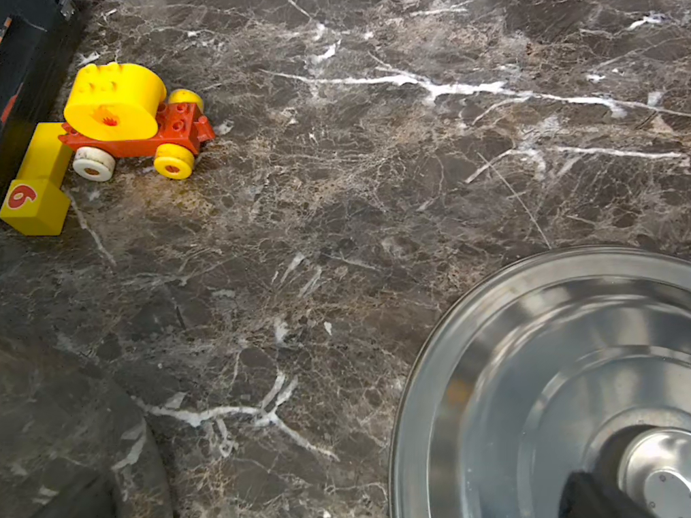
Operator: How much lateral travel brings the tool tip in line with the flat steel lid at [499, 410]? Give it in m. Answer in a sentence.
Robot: Seen from the wrist camera, the flat steel lid at [499, 410] is offset from the fingertips by 0.089 m right.
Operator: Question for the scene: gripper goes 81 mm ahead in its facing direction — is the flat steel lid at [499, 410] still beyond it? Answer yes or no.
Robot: yes
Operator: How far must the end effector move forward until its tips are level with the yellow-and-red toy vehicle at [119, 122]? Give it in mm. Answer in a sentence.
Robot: The approach-axis offset between the TCP and the yellow-and-red toy vehicle at [119, 122] is 251 mm.
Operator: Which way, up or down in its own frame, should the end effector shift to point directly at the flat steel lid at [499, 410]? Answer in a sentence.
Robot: In the gripper's own frame, the vertical direction toward the flat steel lid at [499, 410] is down.
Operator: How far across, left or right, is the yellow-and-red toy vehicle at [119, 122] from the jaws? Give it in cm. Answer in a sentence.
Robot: The sideways correction needed to align the end effector with the yellow-and-red toy vehicle at [119, 122] is 15.1 cm left.
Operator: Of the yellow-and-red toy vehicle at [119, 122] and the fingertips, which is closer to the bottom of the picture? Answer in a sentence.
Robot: The fingertips are closer to the bottom edge than the yellow-and-red toy vehicle at [119, 122].
